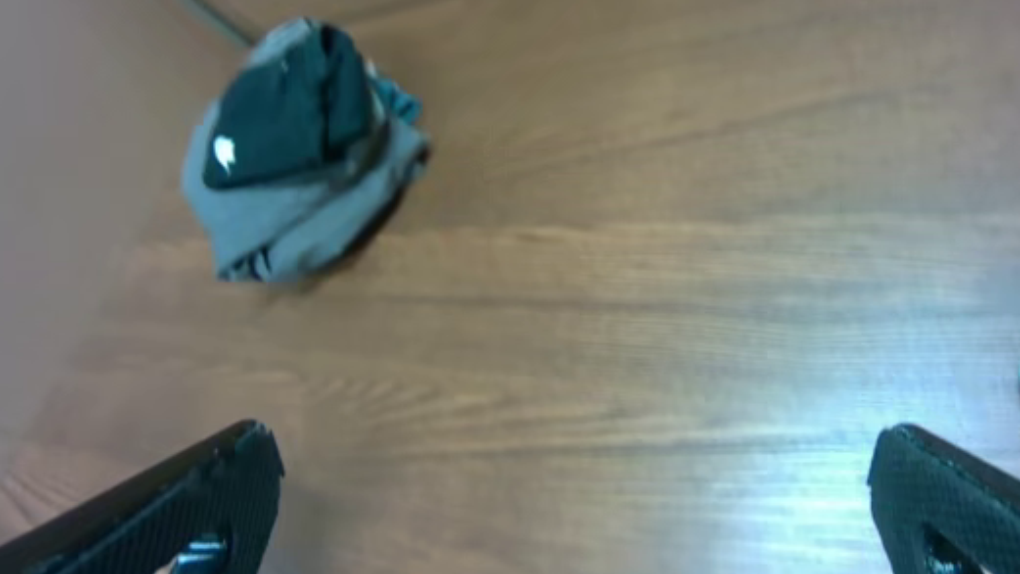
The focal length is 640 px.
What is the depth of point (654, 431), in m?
0.472
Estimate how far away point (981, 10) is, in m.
0.519
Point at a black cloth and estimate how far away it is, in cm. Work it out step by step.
Position in the image: (294, 116)
Endpoints: (205, 164), (364, 74)
Span in pixels = √((364 − 205)² + (164 − 74)²) = 183 px
True span ≈ 19.8 cm
Distance = focal length × true span / span in pixels = 640 × 19.8 / 183 = 69.2 cm
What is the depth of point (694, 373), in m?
0.480
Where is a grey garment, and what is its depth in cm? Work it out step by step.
Position in the image: (286, 226)
Endpoints: (183, 188), (390, 204)
Span in pixels = √((390 − 183)² + (204 − 188)²) = 208 px
True span ≈ 23.3 cm
Distance = focal length × true span / span in pixels = 640 × 23.3 / 208 = 71.7 cm
